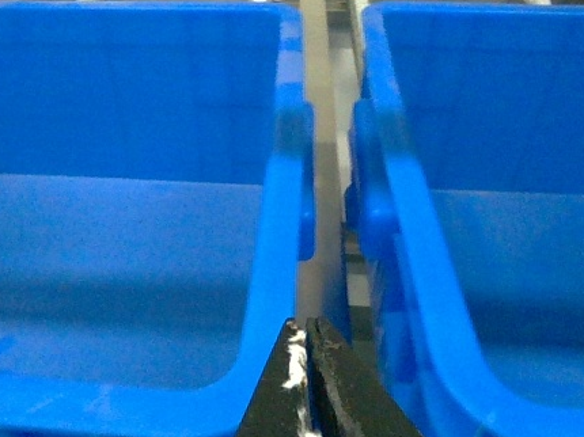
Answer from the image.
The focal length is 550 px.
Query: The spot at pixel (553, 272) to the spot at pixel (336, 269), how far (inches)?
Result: 6.5 in
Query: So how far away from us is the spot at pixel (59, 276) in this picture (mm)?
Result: 399 mm
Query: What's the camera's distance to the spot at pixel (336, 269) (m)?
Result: 0.384 m
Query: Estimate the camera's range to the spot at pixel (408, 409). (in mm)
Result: 223 mm
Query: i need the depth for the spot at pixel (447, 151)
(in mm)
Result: 445 mm
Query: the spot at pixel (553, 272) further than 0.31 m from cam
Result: Yes
